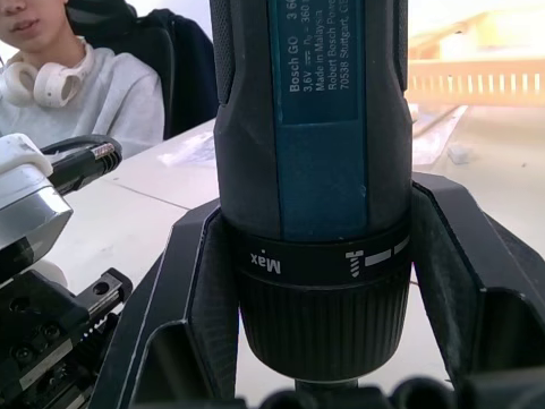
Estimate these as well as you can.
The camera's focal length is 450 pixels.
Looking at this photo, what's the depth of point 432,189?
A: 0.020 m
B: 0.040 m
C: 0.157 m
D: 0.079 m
D: 0.079 m
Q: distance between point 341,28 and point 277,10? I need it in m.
0.010 m.
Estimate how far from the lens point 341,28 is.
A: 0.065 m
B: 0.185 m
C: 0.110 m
A: 0.065 m
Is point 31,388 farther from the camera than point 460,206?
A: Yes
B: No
A: Yes
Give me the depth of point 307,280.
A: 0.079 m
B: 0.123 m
A: 0.079 m
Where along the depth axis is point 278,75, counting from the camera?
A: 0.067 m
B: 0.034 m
A: 0.067 m
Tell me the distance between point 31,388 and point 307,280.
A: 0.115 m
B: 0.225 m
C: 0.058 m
A: 0.115 m
